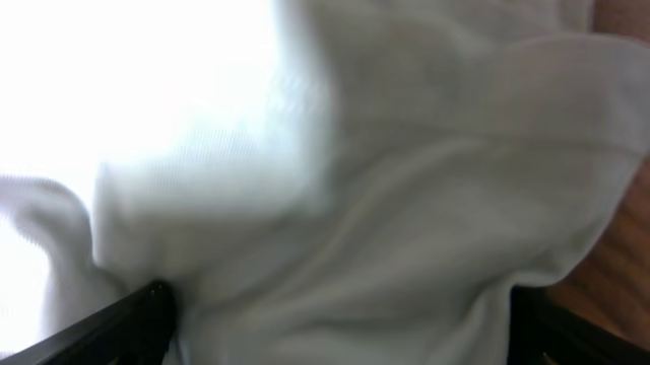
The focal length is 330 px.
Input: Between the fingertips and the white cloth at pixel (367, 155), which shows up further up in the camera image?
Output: In the camera image, the white cloth at pixel (367, 155) appears further up.
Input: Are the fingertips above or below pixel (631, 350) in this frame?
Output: In the frame, the fingertips are above pixel (631, 350).
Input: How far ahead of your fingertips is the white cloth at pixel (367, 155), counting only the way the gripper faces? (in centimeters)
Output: 1.6 centimeters.
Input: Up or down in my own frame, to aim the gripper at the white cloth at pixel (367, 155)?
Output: Move the gripper up.
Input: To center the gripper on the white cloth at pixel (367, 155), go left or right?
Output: I'd say right.
